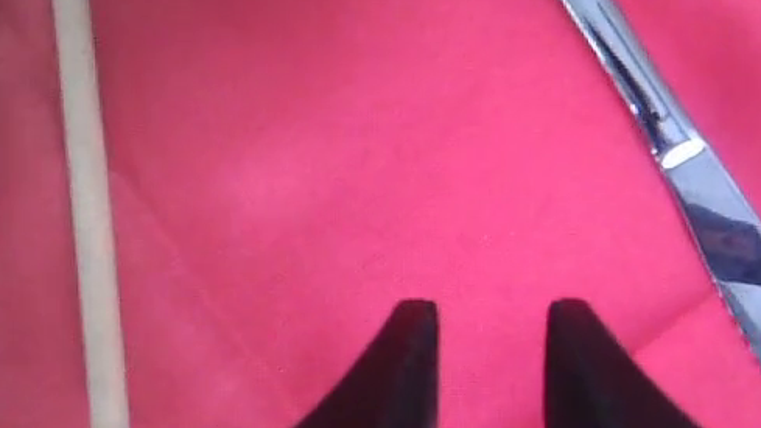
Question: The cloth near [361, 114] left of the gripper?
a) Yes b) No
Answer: a)

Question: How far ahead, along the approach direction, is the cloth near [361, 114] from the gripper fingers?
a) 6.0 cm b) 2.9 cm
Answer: a)

